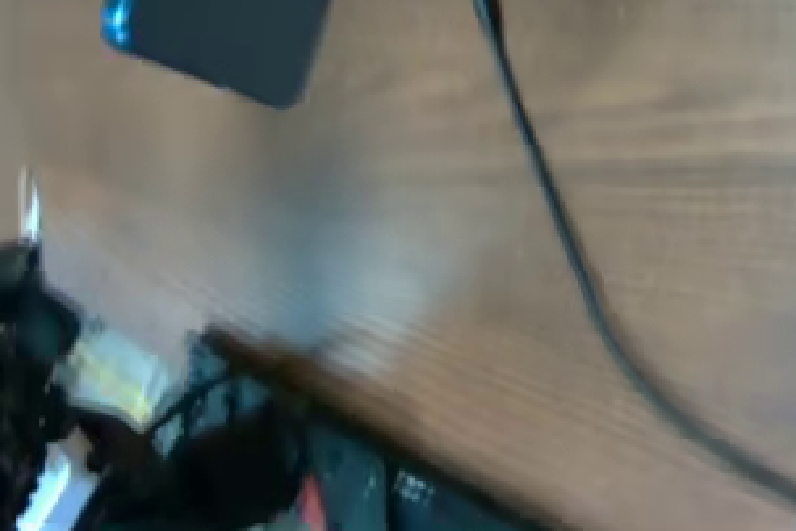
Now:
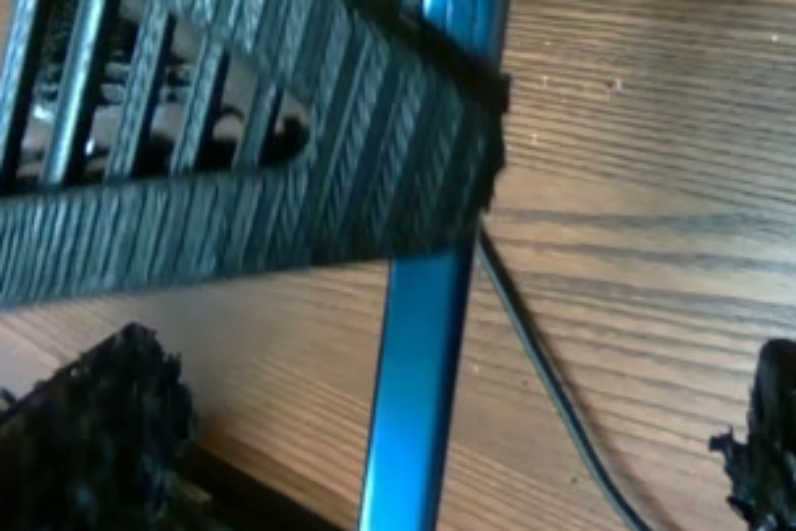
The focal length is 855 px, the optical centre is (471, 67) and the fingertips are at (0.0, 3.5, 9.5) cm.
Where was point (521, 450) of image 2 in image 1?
[548, 320]
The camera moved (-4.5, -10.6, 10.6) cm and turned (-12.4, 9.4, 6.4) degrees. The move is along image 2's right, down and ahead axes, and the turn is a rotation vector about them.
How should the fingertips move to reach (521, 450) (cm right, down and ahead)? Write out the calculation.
Same point in image 1: (548, 320)
Lens distortion: small
With the camera's turn undone = (548, 320) rotated by (12.4, -9.4, -6.4) degrees = (423, 126)
Disparity in y = 126 − 450 = -324 px
Pixels from centre = 126 − 67 = 59 px
Depth = (focal length × move down − pixels from centre × move ahead) / disparity = (855 × (-10.6) − 59 × 10.6) / (-324) = (-9063 − 625.4) / (-324) = -9688.4 / (-324) = 29.9 cm
Right of the camera = (x − centre x) × depth / focal length = (521 − 471) × 29.9 / 855 = 1.7 cm
Down from the camera = (y − centre y) × depth / focal length = (450 − 67) × 29.9 / 855 = 13.4 cm
From the fingertips = (right, down, depth) − fingertips = (1.7, 13.4, 29.9) − (0.0, 3.5, 9.5) = (1.7, 9.9, 20.4) cm
If I closed now, would that point be between the fingertips? no
